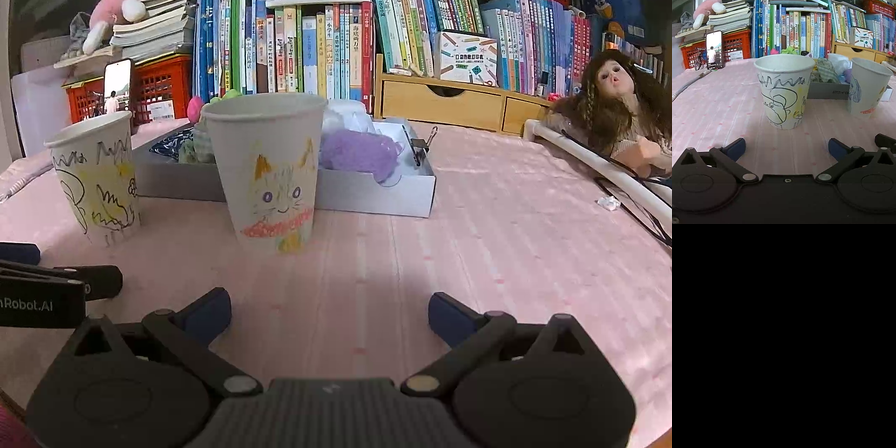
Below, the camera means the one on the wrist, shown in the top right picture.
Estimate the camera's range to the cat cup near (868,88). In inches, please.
6.1 in.
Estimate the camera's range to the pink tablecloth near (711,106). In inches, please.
8.9 in.
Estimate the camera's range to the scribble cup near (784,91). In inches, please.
5.4 in.
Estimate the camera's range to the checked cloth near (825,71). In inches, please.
8.3 in.
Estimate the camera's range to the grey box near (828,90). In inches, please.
8.9 in.
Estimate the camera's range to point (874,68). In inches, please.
7.1 in.
